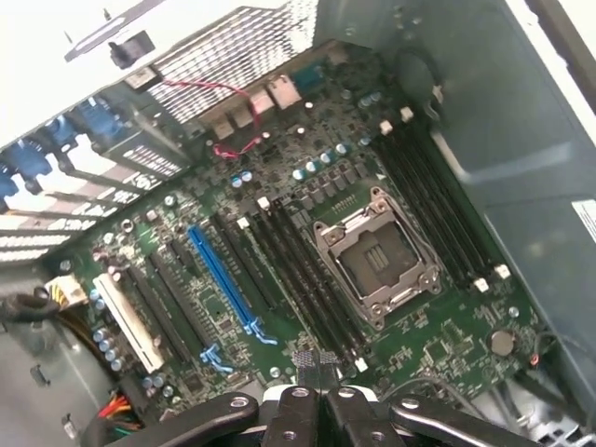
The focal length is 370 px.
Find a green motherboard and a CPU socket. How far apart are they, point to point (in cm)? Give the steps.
Green motherboard: pixel (255, 211), depth ≈ 28.4 cm
CPU socket: pixel (382, 261), depth ≈ 30.4 cm
Offset across the image ≈ 11.0 cm
Depth offset = 30.4 - 28.4 = 2.0 cm
Total distance = √(offset across the image² + depth offset²) = √(11.0² + 2.0²) = 11.2 cm
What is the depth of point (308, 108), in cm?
30.6
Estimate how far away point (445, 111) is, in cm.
27.4
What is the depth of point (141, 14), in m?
0.24
